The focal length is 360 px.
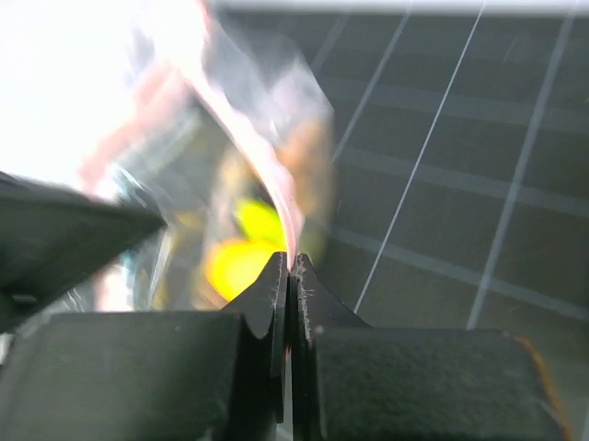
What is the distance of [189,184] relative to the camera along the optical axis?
535mm

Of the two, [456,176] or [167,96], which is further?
[167,96]

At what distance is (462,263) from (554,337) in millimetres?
100

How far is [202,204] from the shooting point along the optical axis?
1.673 feet

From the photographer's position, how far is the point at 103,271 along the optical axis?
187 millimetres

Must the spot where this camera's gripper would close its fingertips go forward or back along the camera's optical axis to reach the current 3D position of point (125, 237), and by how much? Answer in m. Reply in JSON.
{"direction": "forward", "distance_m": 0.038}

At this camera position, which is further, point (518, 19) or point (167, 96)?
point (167, 96)

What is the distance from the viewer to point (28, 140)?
1.981 feet

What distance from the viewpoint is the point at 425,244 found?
0.394m

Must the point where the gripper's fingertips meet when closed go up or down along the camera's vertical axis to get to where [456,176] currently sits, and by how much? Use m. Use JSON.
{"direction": "up", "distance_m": 0.068}

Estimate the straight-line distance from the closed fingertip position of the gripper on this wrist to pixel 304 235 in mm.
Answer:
295

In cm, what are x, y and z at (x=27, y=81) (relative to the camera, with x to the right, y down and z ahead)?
(-43.5, -22.5, 57.7)

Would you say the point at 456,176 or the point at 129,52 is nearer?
the point at 456,176

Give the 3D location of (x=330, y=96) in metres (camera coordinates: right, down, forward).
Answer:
(0.052, -0.183, 0.531)

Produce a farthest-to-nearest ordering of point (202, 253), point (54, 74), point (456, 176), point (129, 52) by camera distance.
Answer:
point (129, 52)
point (54, 74)
point (202, 253)
point (456, 176)

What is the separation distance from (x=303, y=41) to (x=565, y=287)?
1.681 feet

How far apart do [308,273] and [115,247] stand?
12.0cm

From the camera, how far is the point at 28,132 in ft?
1.970

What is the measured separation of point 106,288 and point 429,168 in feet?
1.459

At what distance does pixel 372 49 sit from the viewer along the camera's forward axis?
548 millimetres

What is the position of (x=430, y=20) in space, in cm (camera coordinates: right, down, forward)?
(20.2, -30.1, 53.8)

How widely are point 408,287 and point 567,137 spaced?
9.74 inches

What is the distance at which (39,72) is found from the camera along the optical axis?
1.919 ft

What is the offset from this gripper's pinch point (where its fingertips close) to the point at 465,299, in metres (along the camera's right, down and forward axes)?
(0.172, 0.061, 0.209)

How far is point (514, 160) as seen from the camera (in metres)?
0.405

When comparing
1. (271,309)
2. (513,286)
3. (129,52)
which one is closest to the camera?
(271,309)

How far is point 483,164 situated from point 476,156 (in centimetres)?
1.4
